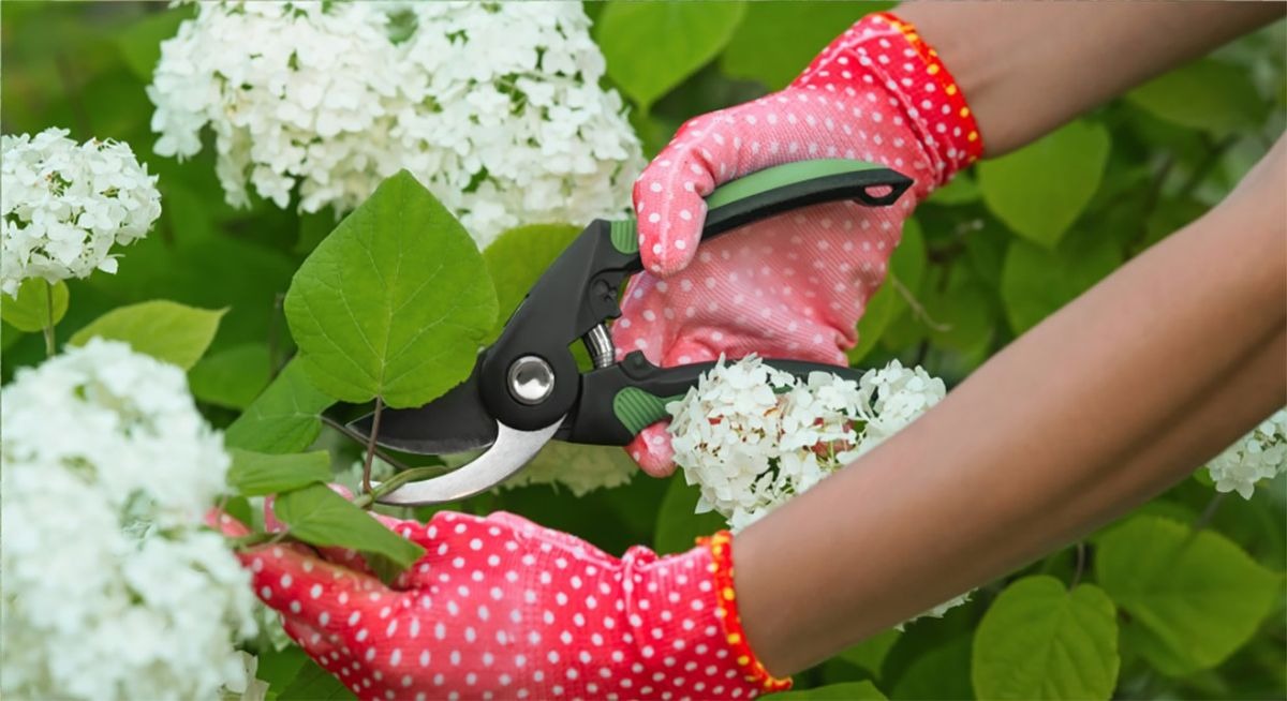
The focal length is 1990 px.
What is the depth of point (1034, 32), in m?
0.73
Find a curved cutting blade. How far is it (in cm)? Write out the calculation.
Pixel: (477, 468)
Edge pixels: (382, 503), (561, 422)
Span in the image = sqrt((561 - 382)^2 + (503 - 422)^2) = 196 px
True span: about 6.3 cm
Depth = focal length * true span / span in the image = 1990 * 6.3 / 196 = 64.0 cm
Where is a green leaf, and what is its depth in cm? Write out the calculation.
Pixel: (391, 300)
Edge pixels: (355, 400), (430, 194)
Span in the image = sqrt((430 - 355)^2 + (400 - 194)^2) = 219 px
True span: about 6.6 cm
Depth = focal length * true span / span in the image = 1990 * 6.6 / 219 = 60.0 cm
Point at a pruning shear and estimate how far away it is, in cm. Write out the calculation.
Pixel: (573, 310)
Edge pixels: (380, 500), (870, 163)
Span in the image = sqrt((870 - 380)^2 + (500 - 163)^2) = 595 px
True span: about 19.4 cm
Depth = focal length * true span / span in the image = 1990 * 19.4 / 595 = 64.9 cm
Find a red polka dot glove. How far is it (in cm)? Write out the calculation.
Pixel: (805, 245)
Edge pixels: (629, 450), (929, 49)
Span in the image = sqrt((929 - 629)^2 + (450 - 49)^2) = 501 px
True span: about 17.9 cm
Depth = focal length * true span / span in the image = 1990 * 17.9 / 501 = 71.1 cm
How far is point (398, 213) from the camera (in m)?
0.60
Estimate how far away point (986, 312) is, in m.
0.91
